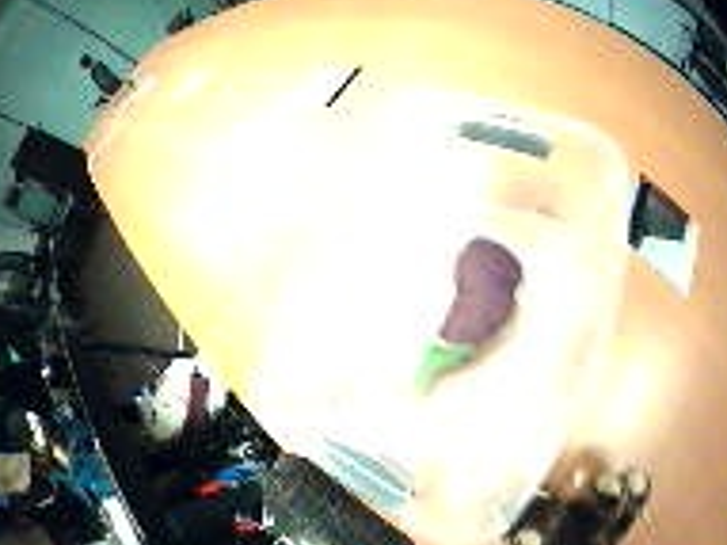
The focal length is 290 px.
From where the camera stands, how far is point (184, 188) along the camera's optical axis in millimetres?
741

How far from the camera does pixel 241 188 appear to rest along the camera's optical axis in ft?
2.127

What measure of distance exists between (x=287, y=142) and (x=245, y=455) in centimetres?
107.3

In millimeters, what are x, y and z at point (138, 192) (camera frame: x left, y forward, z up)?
(803, 855, 341)

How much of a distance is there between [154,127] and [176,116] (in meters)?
0.179

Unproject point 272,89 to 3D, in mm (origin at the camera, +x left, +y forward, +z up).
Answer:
(233, 755, 548)

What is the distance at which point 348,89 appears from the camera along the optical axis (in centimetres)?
64.7

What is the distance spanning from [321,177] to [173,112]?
0.936 m

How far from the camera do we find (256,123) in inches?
28.28

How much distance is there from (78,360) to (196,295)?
568 mm

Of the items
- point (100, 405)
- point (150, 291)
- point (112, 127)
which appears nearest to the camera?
point (100, 405)

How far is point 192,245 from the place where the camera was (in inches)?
25.44

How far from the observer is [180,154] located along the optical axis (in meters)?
0.821

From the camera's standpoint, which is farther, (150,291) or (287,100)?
(150,291)

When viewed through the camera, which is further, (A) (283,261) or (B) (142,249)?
(B) (142,249)

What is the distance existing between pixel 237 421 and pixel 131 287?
2.015 metres

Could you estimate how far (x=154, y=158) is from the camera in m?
0.895

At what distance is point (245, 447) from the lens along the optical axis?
2.955 feet

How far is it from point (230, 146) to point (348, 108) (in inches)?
13.65

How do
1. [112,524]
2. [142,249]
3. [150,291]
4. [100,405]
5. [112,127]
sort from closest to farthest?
[112,524]
[100,405]
[142,249]
[112,127]
[150,291]

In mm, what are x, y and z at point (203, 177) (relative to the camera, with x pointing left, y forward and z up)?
(433, 724, 289)

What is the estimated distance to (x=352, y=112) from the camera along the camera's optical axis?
24.01 inches

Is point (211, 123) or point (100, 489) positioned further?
point (211, 123)
